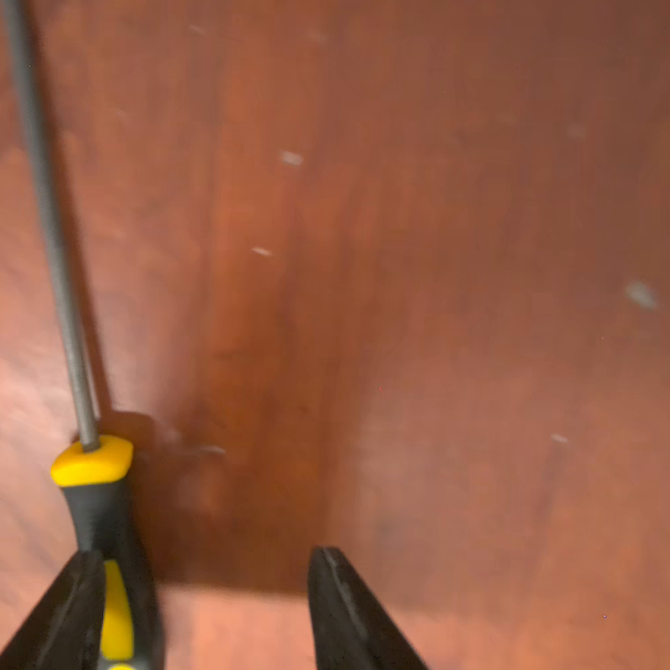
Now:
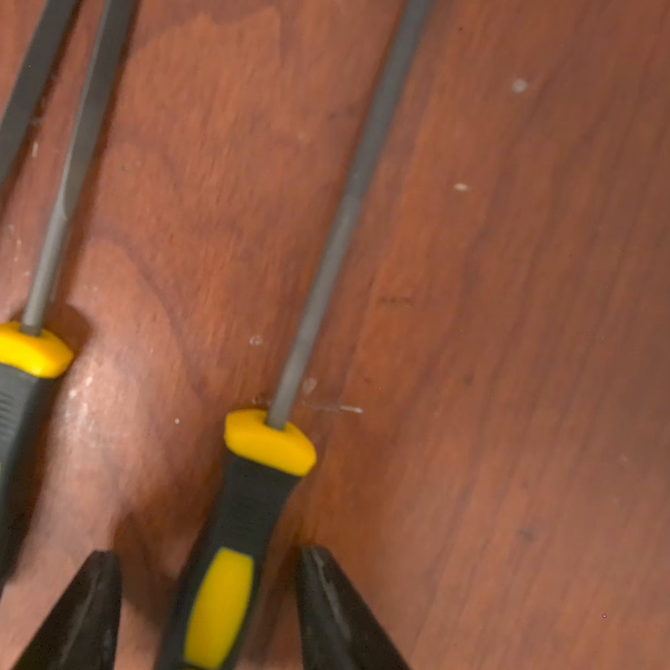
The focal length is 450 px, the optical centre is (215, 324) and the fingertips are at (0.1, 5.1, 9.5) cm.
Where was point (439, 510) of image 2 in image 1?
[305, 521]
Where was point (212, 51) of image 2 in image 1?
[28, 176]
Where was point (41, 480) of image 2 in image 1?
out of view
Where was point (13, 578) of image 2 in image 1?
out of view
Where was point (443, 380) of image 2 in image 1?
[284, 413]
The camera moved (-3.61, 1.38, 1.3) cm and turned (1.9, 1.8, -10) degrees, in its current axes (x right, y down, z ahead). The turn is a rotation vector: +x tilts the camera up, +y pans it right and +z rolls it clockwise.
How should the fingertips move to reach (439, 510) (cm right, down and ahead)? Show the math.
In image 1: (305, 521)
Lens distortion: small
With the camera's turn undone = (305, 521) rotated by (-1.9, -1.8, 10) degrees = (255, 550)
Disparity in x = 255 - 439 = -184 px
Pixels from centre = 255 - 215 = 40 px
Depth = (focal length * move right - pixels from centre * move ahead) / disparity = (450 * (-3.61) - 40 * 1.3) / (-184) = (-1624.5 - 52) / (-184) = -1676.5 / (-184) = 9.1 cm
Right of the camera: about 4.5 cm
Down from the camera: about 3.5 cm
From the fingertips = (right, down, depth) - fingertips = (4.5, 3.5, 9.1) - (0.1, 5.1, 9.5) = (4.4, -1.6, -0.4) cm
Between the fingers? maybe
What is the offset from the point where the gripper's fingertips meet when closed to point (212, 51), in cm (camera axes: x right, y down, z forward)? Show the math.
In image 1: (28, 176)
Lens distortion: small
With the camera's turn undone = (28, 176) rotated by (-1.9, -1.8, 10) degrees = (41, 159)
Disparity in x = 41 - 212 = -171 px
Pixels from centre = 41 - 215 = -174 px
Depth = (focal length * move right - pixels from centre * move ahead) / disparity = (450 * (-3.61) - (-174) * 1.3) / (-171) = (-1624.5 - (-226.2)) / (-171) = -1398.3 / (-171) = 8.2 cm
Right of the camera: about -0.1 cm
Down from the camera: about -4.6 cm
From the fingertips = (right, down, depth) - fingertips = (-0.1, -4.6, 8.2) - (0.1, 5.1, 9.5) = (-0.2, -9.7, -1.3) cm
Between the fingers? no
